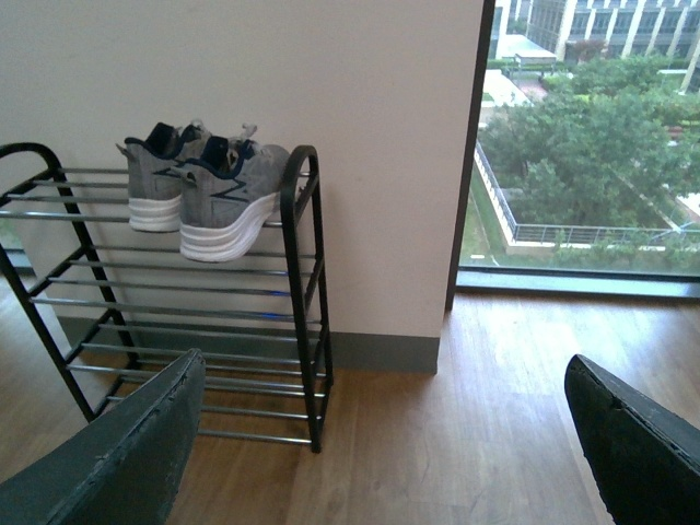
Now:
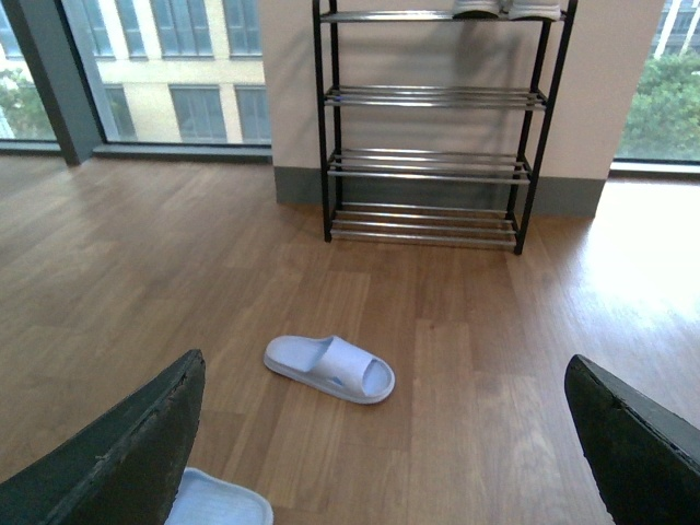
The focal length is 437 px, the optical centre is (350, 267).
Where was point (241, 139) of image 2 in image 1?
hidden
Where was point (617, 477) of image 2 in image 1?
on the gripper
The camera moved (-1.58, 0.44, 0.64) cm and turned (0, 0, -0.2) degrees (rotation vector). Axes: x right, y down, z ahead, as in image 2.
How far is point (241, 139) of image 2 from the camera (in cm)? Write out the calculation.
Same point in image 1: hidden, so can't triangulate
Depth by eye ≈ 183.9 cm
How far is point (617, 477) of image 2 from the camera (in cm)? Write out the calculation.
Same point in image 1: it moves with the camera, so can't triangulate
Depth by eye ≈ 8.1 cm
